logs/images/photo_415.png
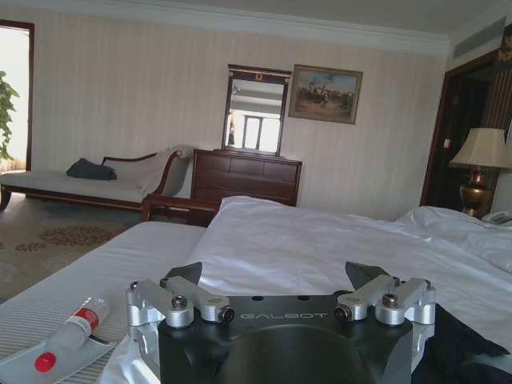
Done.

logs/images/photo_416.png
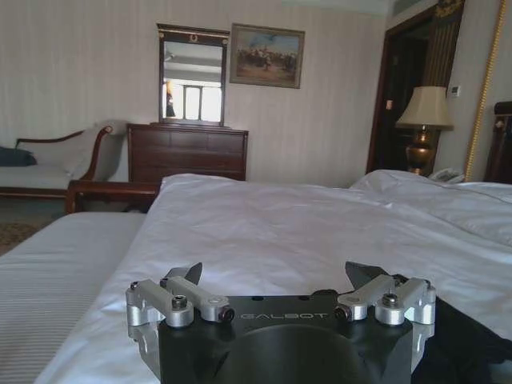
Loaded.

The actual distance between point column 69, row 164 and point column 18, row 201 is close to 0.83 m.
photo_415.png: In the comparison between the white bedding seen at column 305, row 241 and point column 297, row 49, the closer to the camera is the white bedding seen at column 305, row 241.
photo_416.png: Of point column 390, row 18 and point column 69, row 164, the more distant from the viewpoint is point column 390, row 18.
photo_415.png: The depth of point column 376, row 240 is 1.27 m.
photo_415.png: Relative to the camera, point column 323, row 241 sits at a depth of 1.15 m.
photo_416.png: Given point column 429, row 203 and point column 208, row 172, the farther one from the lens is point column 208, row 172.
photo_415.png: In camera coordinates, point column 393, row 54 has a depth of 3.59 m.
